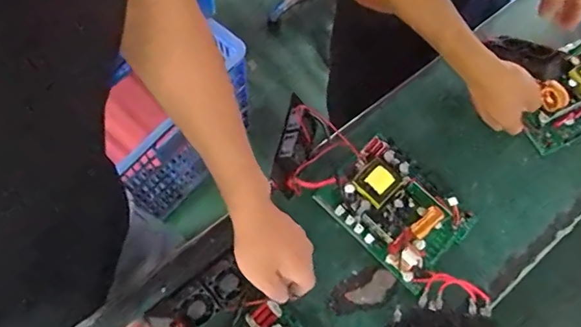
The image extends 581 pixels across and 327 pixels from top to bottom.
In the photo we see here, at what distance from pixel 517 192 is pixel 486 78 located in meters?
0.16

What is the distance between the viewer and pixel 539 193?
0.57 m

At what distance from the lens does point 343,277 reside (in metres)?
0.55

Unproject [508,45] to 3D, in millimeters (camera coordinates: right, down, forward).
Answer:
(280, -151, 588)

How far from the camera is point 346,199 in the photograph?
0.56 m

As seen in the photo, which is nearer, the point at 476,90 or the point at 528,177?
the point at 476,90

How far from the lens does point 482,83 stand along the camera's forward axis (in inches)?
20.25

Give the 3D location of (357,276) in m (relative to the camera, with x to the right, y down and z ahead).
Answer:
(0.079, 0.131, 0.548)

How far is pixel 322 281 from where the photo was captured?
1.787ft

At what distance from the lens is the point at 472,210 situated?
0.58m

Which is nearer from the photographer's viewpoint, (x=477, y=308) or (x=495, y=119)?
(x=477, y=308)

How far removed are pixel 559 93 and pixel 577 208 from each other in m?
0.14

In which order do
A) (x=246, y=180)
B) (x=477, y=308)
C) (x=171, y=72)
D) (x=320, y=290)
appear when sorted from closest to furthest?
1. (x=171, y=72)
2. (x=246, y=180)
3. (x=477, y=308)
4. (x=320, y=290)

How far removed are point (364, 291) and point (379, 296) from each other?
1.8 cm

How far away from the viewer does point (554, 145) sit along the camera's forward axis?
0.59 meters

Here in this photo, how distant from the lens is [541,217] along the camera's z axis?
1.838 ft

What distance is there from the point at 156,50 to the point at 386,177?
0.30 m

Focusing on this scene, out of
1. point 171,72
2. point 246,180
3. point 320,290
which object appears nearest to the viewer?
point 171,72

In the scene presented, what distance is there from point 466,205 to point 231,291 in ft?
1.00

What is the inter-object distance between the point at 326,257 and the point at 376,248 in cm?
6.0

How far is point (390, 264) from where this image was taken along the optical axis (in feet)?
1.79

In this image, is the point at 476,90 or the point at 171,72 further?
the point at 476,90

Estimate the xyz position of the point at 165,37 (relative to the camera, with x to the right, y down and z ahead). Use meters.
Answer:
(-0.100, -0.101, 0.377)
